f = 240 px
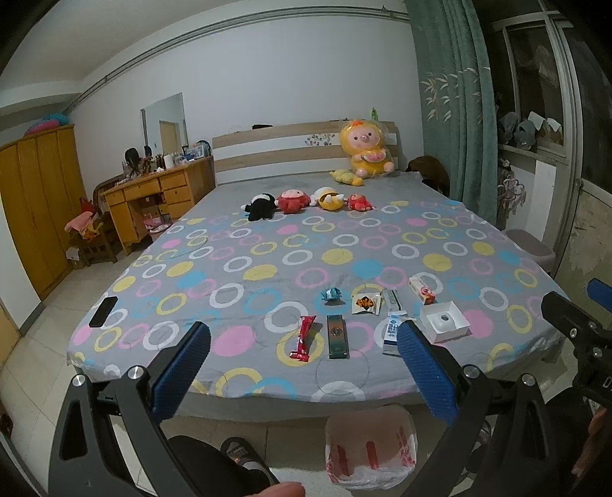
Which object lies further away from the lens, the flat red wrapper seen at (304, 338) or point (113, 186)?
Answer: point (113, 186)
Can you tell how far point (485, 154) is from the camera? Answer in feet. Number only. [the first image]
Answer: 3.3
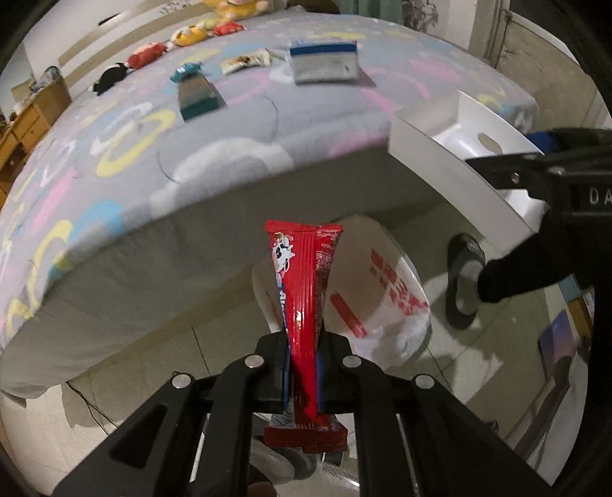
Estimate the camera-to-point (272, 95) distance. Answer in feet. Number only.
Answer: 0.6
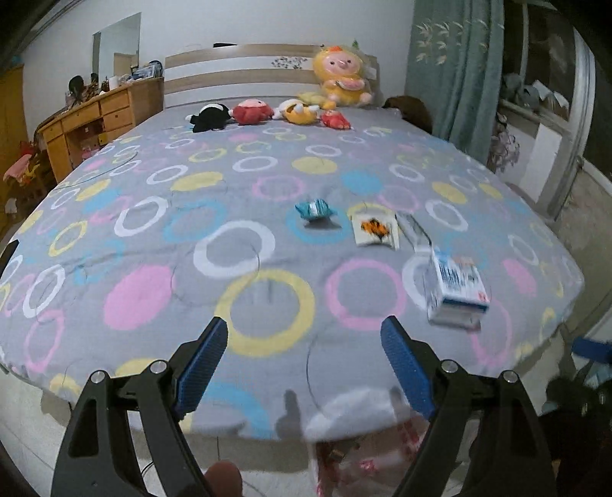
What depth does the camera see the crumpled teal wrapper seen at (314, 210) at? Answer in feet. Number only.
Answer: 1.1
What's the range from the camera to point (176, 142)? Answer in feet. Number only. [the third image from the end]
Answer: 6.6
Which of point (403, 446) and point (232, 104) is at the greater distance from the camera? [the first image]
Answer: point (232, 104)
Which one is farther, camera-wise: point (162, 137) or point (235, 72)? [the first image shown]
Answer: point (162, 137)
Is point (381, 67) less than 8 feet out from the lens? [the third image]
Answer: yes
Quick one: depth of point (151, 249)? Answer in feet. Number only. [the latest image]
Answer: 0.9
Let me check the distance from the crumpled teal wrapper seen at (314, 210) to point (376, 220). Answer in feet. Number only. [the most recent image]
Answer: 0.3
